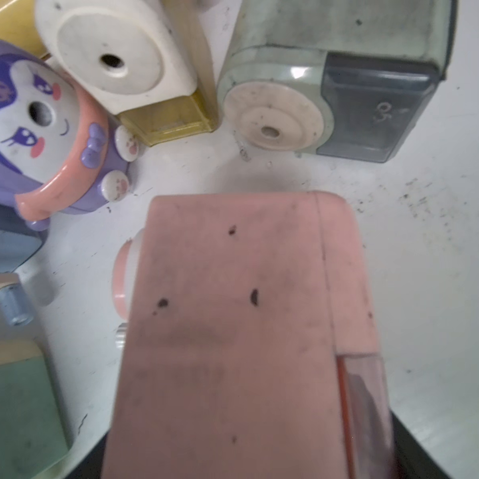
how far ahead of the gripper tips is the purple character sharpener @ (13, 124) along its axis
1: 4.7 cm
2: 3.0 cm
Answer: 1
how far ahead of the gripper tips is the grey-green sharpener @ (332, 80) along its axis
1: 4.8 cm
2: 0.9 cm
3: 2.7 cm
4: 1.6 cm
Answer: 1
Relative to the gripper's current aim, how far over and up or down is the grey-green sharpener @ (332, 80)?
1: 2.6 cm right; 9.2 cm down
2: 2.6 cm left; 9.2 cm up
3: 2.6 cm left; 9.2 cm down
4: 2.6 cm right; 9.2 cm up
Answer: 4
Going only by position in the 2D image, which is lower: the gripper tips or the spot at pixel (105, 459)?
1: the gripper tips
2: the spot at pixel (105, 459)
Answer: 2
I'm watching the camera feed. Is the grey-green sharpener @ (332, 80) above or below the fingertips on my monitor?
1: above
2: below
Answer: 1
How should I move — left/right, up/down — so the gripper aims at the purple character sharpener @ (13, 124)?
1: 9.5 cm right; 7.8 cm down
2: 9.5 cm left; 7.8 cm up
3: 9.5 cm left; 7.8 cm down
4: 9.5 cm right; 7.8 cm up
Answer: 2
